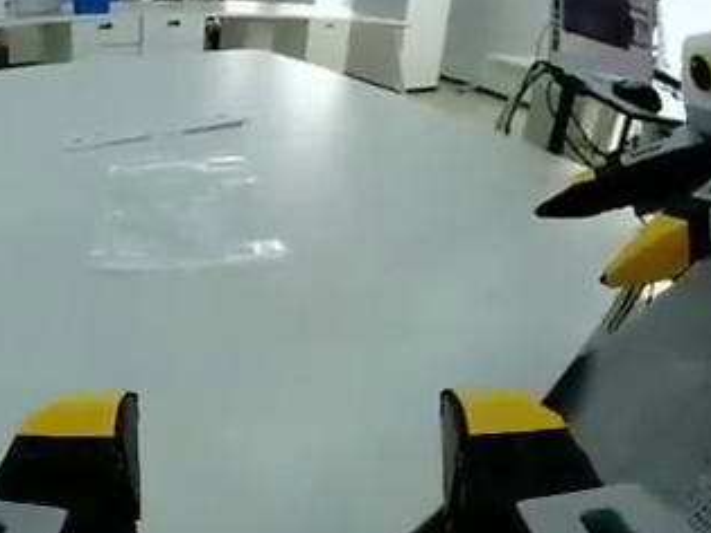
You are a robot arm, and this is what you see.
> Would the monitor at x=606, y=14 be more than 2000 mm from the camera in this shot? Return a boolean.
False
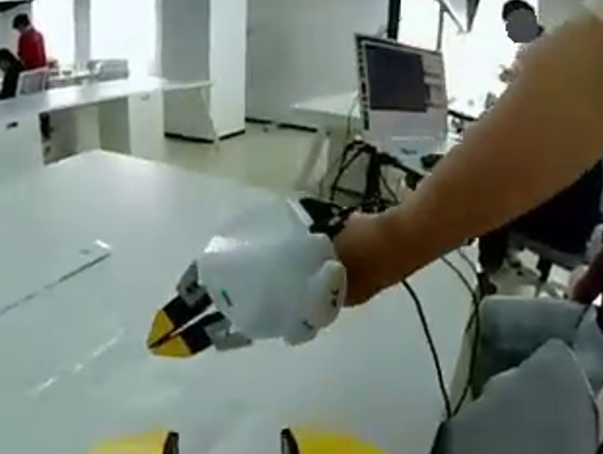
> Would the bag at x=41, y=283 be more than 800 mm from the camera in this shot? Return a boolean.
False
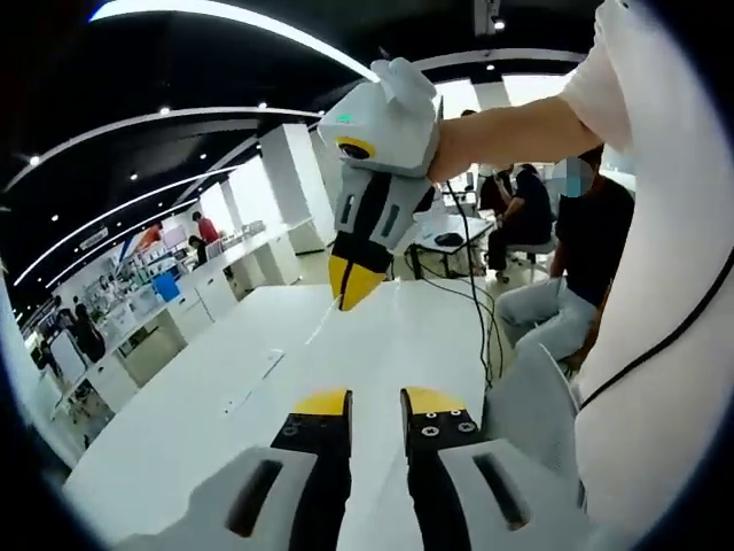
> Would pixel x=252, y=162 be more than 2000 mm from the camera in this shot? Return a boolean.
True
